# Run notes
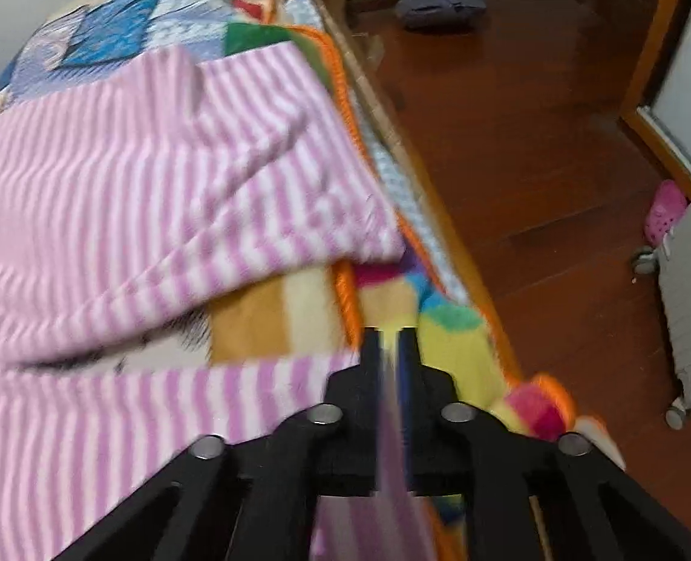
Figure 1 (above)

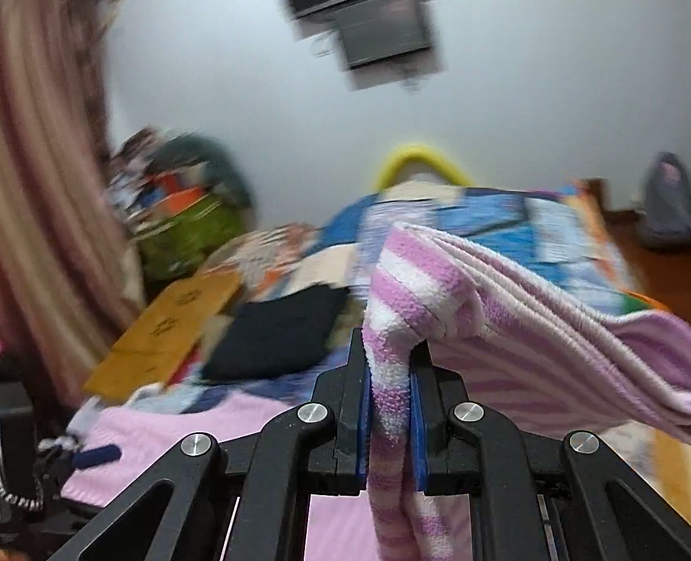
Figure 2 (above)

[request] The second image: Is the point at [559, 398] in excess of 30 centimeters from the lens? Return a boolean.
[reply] False
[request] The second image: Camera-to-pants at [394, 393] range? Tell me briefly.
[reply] Approximately 10 centimeters.
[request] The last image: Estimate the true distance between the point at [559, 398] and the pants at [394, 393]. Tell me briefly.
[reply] I'd say 7 centimeters.
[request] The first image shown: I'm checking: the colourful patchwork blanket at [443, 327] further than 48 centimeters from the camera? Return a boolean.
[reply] False
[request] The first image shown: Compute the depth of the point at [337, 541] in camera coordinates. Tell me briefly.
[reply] Depth: 10 centimeters.
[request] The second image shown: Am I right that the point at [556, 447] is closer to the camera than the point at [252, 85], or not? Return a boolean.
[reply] True
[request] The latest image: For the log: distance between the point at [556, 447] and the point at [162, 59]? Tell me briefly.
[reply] Somewhere around 238 centimeters.
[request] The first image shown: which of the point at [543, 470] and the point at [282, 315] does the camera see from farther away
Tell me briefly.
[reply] That's the point at [282, 315].
